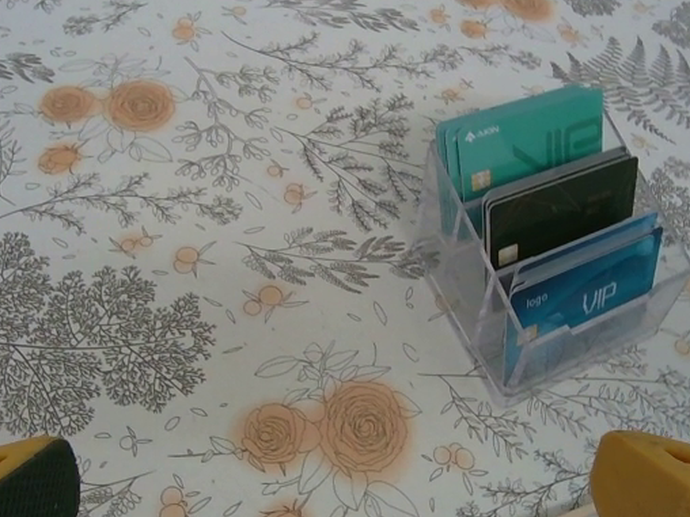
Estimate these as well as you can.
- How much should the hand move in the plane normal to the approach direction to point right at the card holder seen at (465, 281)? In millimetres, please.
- right 64 mm and down 44 mm
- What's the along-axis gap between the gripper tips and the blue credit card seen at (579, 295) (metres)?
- 0.147 m
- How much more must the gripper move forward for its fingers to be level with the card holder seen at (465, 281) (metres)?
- 0.155 m
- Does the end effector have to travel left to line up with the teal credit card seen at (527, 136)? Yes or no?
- no
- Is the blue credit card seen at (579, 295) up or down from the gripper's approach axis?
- down
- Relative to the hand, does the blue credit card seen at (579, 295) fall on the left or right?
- right
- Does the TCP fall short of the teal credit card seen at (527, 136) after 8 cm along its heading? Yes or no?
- yes
